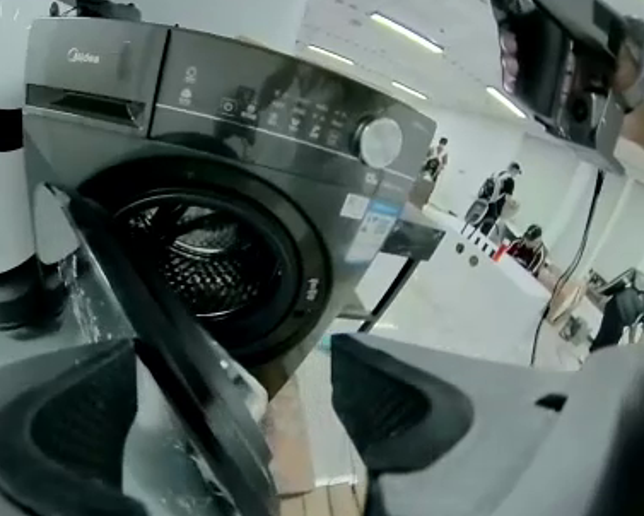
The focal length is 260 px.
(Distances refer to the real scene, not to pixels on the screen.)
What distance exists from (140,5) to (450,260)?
11.327ft

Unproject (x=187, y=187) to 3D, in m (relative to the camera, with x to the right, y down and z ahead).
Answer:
(-0.173, -0.092, 0.295)

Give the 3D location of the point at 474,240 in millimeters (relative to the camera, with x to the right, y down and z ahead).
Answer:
(1602, -145, 2711)

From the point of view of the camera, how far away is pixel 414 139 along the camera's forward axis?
365 millimetres

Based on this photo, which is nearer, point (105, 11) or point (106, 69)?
point (106, 69)

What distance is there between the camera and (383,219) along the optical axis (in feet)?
1.388

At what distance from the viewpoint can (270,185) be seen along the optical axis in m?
0.327

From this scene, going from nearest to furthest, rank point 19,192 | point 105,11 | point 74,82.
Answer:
1. point 74,82
2. point 19,192
3. point 105,11

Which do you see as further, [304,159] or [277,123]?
[304,159]

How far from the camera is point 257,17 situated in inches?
46.48

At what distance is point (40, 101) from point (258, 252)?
0.491 meters

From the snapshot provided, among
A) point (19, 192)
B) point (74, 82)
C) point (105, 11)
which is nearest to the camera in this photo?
point (74, 82)

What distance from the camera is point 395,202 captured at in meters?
0.415

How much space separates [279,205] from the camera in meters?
0.354

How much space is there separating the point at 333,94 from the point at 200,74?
0.163 metres

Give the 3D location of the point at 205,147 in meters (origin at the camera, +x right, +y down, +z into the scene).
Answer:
(-0.135, -0.133, 0.268)

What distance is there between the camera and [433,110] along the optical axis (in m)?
6.469

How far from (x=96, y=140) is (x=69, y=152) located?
2.00 inches

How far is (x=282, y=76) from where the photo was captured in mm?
251

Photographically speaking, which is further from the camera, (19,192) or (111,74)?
(19,192)

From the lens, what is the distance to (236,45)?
21.5cm

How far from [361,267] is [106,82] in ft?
1.540

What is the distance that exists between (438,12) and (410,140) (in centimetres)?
386.1
